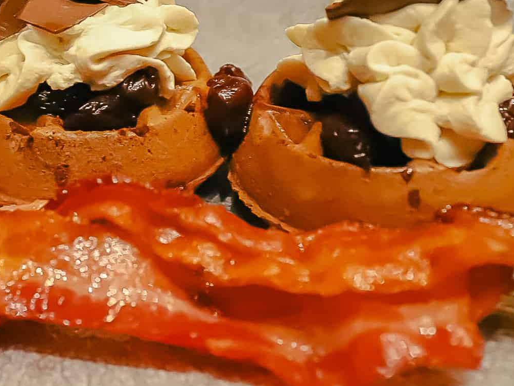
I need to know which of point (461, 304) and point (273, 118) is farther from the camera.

The more distant is point (273, 118).

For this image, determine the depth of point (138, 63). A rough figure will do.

0.29 m or so.

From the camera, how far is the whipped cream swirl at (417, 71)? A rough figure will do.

It's 0.26 m away.

